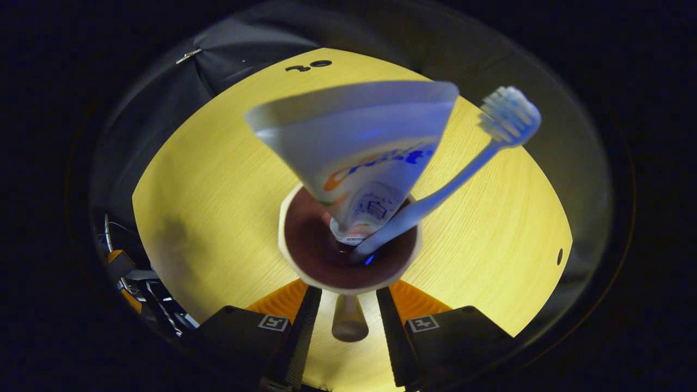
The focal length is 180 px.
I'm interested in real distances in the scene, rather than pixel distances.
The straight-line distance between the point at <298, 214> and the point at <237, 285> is 174 millimeters.
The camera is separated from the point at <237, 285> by 167 millimeters.
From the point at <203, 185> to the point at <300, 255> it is 242 millimeters.
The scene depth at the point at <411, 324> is 60 millimeters.
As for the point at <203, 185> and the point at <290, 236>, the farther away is the point at <203, 185>.
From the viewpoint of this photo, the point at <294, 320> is 70 millimeters away.
